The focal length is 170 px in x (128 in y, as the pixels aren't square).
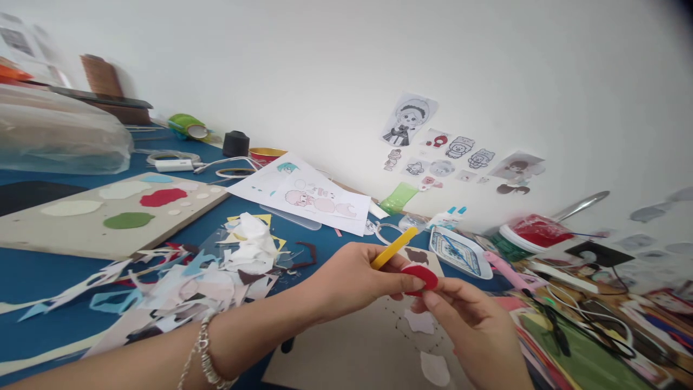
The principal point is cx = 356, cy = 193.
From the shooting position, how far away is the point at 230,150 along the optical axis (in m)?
0.511

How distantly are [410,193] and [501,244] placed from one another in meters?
0.390

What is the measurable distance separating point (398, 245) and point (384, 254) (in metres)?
0.019

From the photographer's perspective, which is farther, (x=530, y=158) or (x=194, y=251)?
(x=530, y=158)

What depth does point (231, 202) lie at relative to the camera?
33.1 centimetres

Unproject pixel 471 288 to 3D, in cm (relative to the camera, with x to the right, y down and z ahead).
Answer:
(11.5, 12.6, 17.2)

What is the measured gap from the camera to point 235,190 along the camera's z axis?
34.7cm

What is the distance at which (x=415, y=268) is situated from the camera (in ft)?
0.568

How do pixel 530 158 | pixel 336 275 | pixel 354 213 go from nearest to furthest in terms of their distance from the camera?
pixel 336 275, pixel 354 213, pixel 530 158

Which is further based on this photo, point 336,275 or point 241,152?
point 241,152

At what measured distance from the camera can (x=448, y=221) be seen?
1.601 feet

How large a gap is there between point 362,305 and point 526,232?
2.037 ft

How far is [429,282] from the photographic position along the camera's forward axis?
6.74 inches

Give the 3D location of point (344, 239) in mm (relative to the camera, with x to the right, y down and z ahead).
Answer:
(-24, 121, 344)

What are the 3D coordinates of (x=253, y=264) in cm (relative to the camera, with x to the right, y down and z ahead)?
(-13.4, 12.2, 22.4)

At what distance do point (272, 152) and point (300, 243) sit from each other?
380mm

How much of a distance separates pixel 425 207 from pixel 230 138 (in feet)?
2.288

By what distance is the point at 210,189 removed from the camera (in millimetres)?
325

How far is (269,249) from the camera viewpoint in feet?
0.853

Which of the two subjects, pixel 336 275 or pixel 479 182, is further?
pixel 479 182

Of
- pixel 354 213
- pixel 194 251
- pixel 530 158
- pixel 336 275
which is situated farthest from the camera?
pixel 530 158

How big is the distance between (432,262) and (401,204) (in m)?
0.212

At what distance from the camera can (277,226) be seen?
0.317 metres
